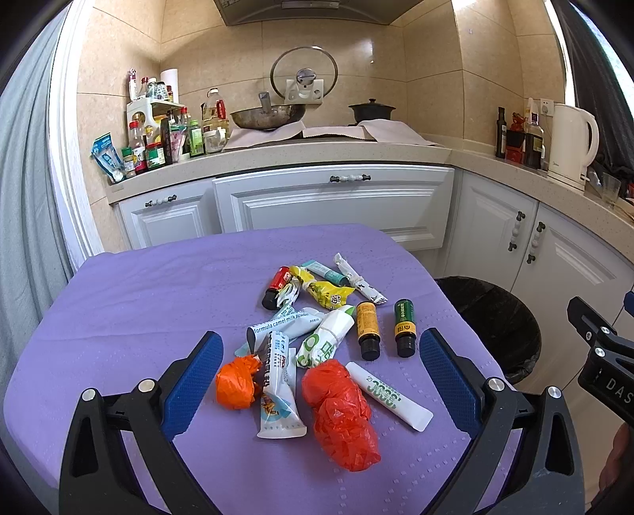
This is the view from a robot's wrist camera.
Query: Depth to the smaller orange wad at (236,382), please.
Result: ~174 mm.
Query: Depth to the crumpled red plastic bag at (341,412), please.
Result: ~142 mm.
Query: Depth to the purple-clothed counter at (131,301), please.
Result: ~315 mm.
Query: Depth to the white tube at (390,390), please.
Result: ~189 mm.
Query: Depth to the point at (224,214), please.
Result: ~659 mm.
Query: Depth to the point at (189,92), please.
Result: ~867 mm.
